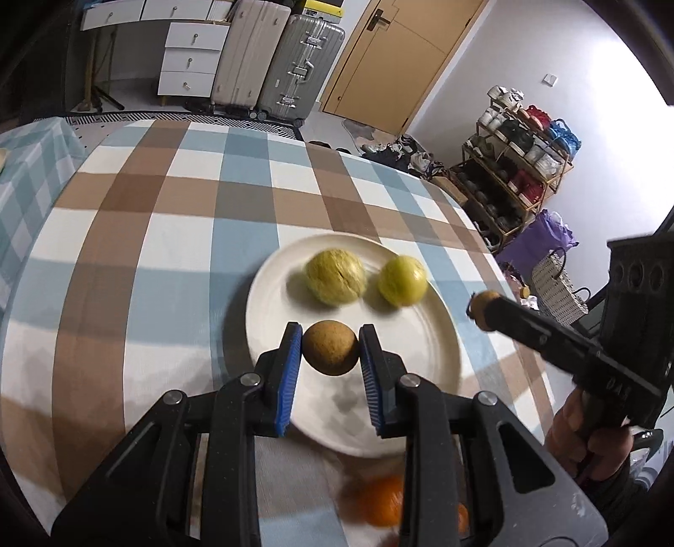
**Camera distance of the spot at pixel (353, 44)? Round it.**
198 cm

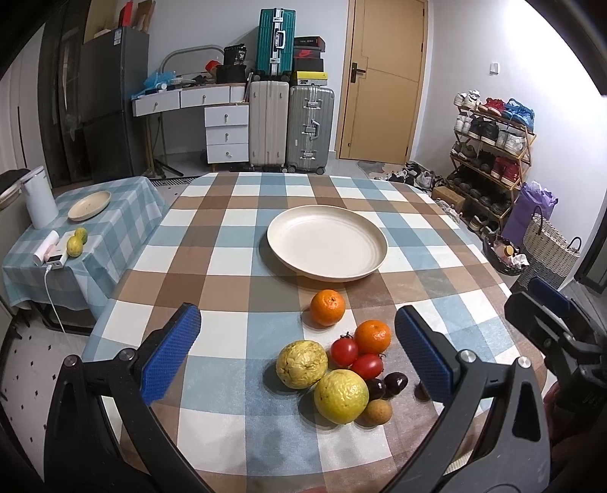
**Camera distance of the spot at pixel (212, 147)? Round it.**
207 cm

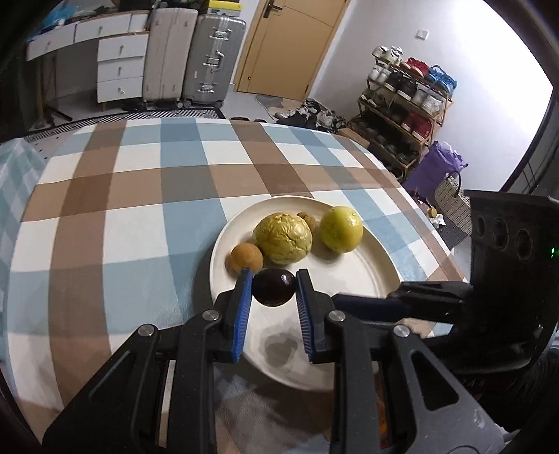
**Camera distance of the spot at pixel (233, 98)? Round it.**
232 cm

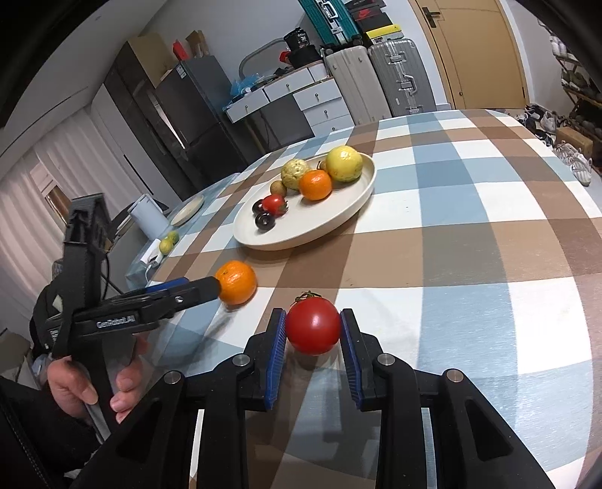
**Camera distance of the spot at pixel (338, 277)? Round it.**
22 cm

